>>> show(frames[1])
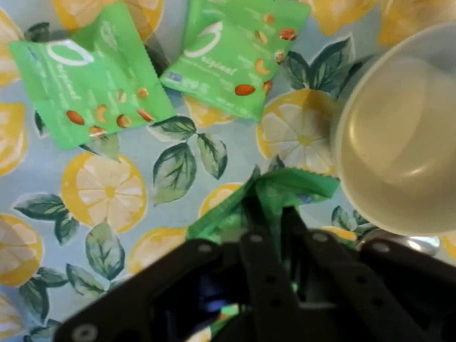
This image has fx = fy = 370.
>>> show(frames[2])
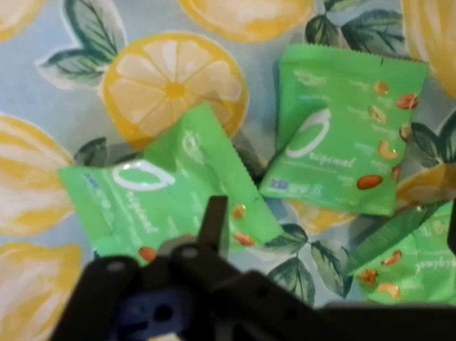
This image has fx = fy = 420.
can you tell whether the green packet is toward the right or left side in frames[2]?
Right.
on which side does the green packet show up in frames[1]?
Left.
